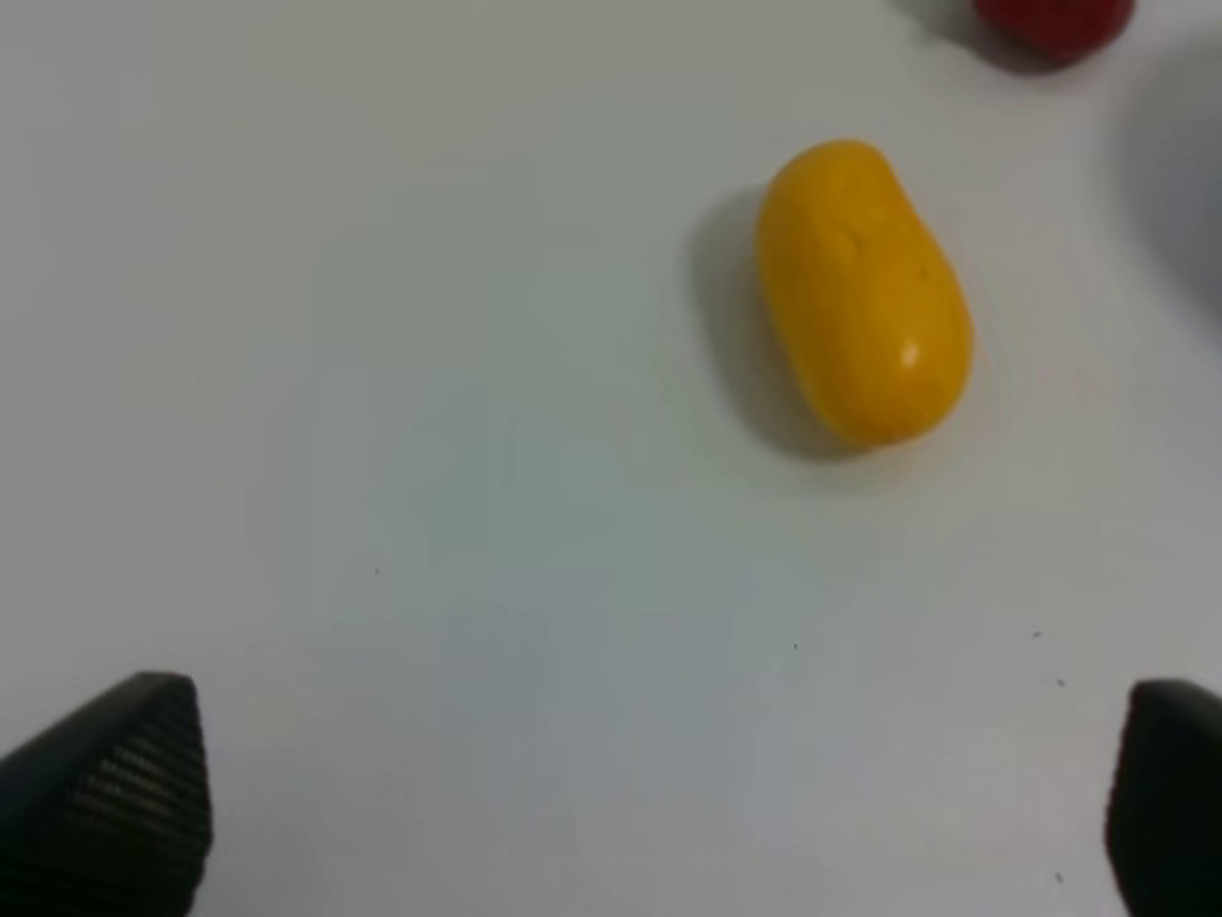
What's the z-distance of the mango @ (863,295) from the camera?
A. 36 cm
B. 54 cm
A

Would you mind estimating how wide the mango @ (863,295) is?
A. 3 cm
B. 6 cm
B

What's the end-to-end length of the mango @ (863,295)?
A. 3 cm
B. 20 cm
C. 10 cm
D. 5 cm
C

